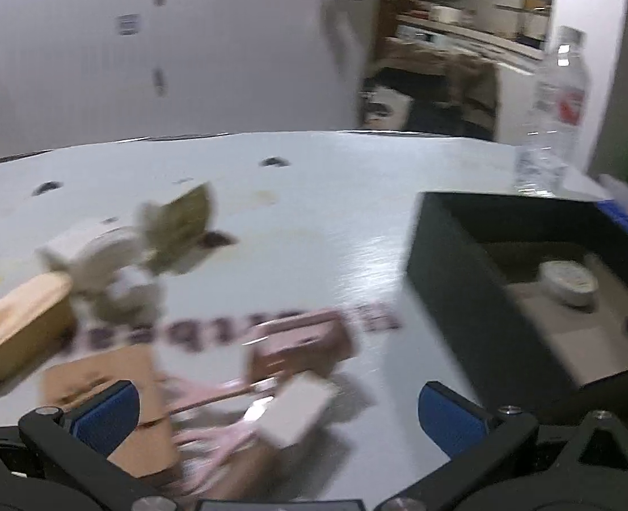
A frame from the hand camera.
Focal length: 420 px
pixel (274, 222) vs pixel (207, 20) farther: pixel (207, 20)
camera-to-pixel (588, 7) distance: 128.3 centimetres
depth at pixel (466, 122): 119.4 centimetres
